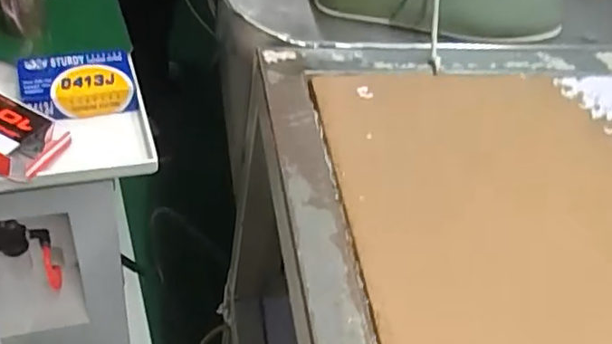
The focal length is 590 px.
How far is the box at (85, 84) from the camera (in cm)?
63.5
